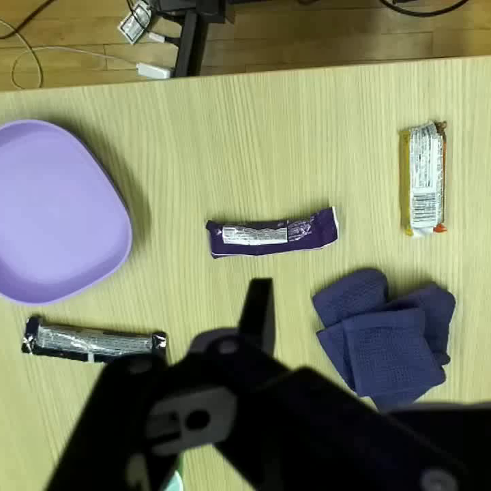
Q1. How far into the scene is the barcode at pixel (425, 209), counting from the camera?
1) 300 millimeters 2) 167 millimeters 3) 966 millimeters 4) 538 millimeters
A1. 4

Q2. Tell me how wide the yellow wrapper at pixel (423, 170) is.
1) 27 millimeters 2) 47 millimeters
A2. 2

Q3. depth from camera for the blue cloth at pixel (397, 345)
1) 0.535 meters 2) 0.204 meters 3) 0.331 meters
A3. 1

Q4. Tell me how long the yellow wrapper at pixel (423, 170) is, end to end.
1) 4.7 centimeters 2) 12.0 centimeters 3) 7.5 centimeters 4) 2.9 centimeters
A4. 2

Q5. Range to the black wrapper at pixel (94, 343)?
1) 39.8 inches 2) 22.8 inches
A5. 2

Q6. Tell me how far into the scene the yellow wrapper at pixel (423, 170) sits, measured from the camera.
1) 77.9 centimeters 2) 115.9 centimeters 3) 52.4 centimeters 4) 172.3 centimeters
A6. 3

